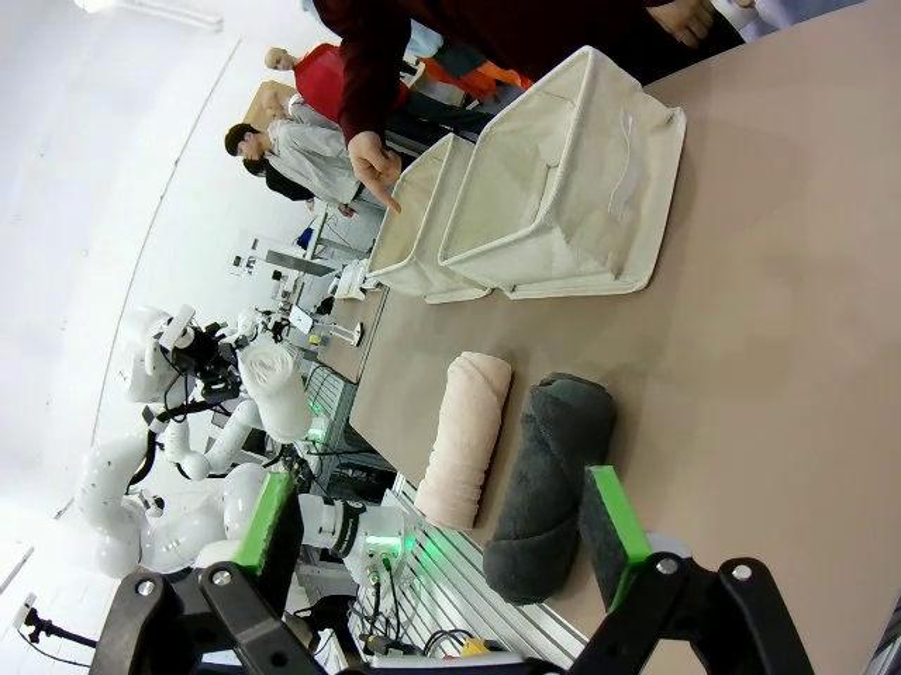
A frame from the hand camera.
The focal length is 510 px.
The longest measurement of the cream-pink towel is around 21.4 centimeters.
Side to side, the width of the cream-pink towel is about 7.1 centimeters.
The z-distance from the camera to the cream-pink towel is 59.3 centimeters.
